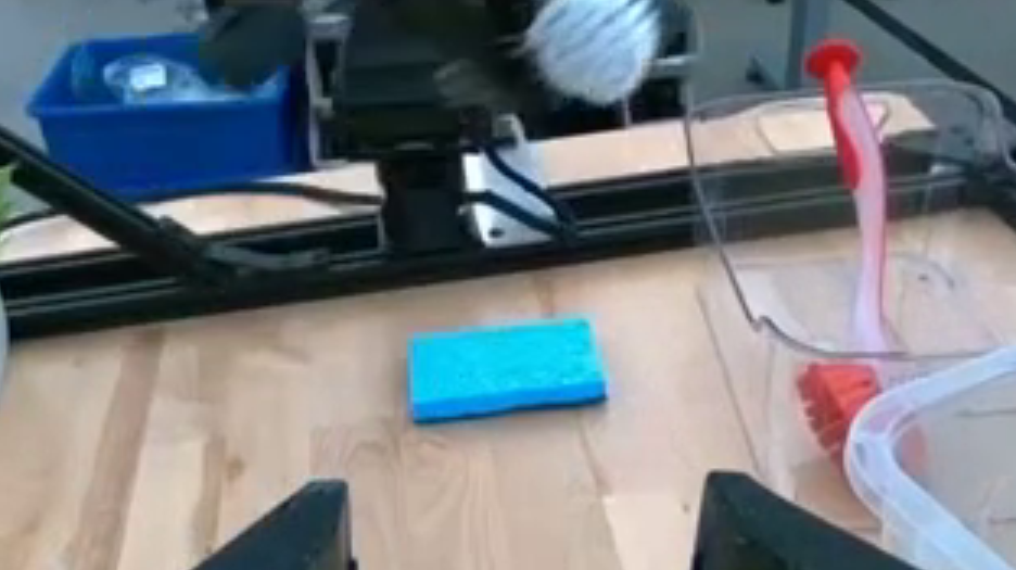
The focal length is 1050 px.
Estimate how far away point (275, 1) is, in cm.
34.3
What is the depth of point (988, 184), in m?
0.671
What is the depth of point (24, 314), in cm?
67.4
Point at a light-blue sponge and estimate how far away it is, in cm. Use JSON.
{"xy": [525, 366], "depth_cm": 57.1}
